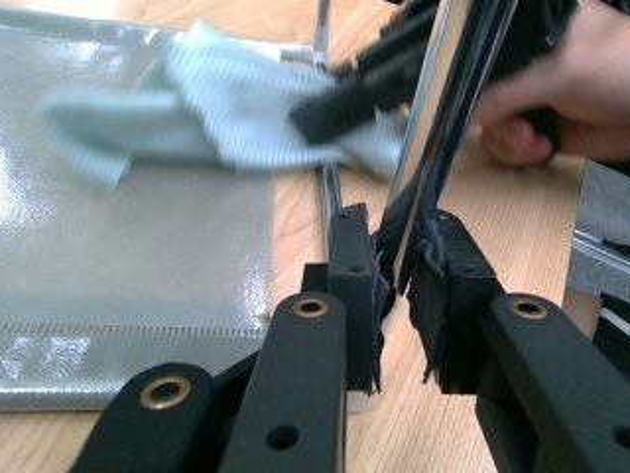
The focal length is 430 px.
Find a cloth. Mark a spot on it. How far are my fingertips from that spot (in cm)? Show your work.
Where the fingertips would meet: pixel (386, 244), depth ≈ 11.2 cm
Cloth: pixel (213, 99), depth ≈ 19.5 cm
Ahead = object depth - fingertip depth = 19.5 - 11.2 = 8.3 cm
Right of the fingertips ≈ -7.1 cm
Down from the fingertips ≈ -6.5 cm
Distance = √(ahead² + right² + down²) = √(8.3² + (-7.1)² + (-6.5)²) = 12.7 cm
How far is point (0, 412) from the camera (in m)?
0.129
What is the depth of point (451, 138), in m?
0.079
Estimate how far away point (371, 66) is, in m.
0.215
